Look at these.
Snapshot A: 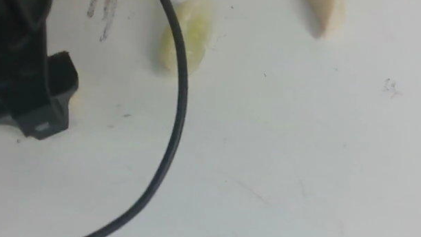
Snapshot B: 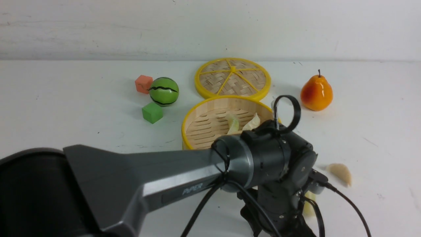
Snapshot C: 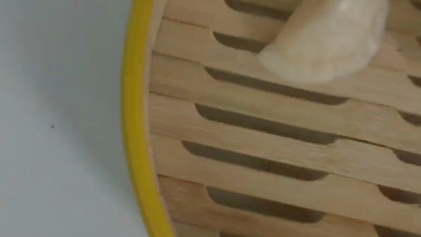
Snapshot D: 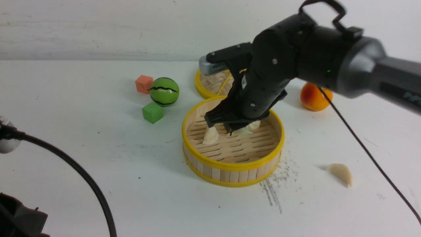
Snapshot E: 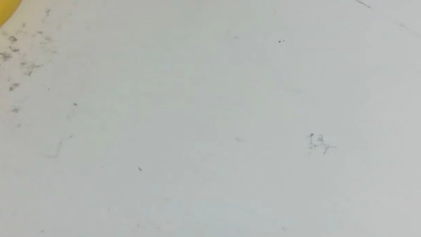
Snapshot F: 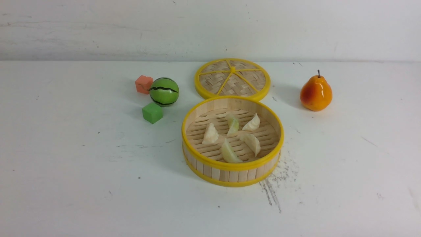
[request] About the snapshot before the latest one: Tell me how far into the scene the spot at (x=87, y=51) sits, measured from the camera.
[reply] 371 millimeters.
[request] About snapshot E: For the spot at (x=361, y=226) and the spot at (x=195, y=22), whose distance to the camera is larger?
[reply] The spot at (x=195, y=22).
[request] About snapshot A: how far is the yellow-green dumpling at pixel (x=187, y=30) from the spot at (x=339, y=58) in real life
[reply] 113 millimeters.
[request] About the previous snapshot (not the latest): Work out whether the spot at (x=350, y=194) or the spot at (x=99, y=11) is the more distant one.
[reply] The spot at (x=99, y=11).
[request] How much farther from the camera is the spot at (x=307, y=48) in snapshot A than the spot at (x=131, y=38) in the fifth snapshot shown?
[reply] 72 millimeters.
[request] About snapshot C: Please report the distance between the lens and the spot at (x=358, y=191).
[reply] 218 millimeters.
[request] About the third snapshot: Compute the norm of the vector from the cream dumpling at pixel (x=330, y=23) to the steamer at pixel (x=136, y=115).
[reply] 71 millimeters.
